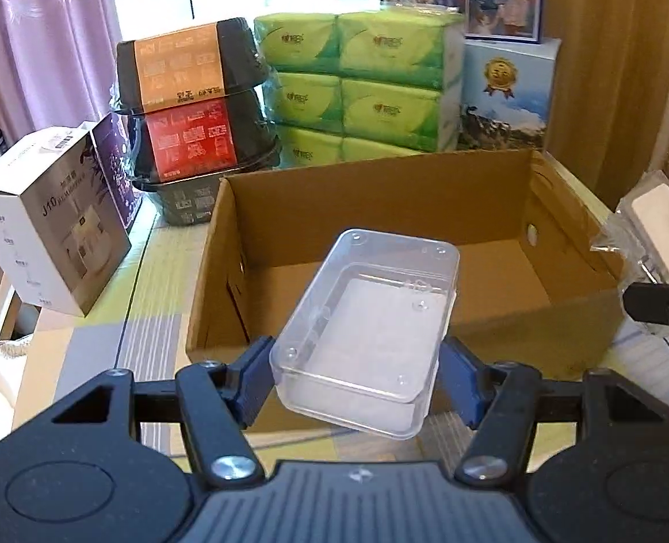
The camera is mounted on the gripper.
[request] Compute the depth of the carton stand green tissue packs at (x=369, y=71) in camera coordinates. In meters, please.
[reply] I'd say 0.464 meters.
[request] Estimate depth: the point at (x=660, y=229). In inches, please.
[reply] Around 6.4 inches.
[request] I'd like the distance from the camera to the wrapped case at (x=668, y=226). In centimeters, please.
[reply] Roughly 16.4 centimeters.
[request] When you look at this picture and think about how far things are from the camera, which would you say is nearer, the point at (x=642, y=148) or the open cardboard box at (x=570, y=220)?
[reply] The open cardboard box at (x=570, y=220) is closer to the camera.
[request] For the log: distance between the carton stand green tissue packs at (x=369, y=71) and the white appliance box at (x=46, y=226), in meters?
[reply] Somewhere around 0.405 meters.
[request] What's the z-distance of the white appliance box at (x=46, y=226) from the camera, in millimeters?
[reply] Around 381 millimeters.
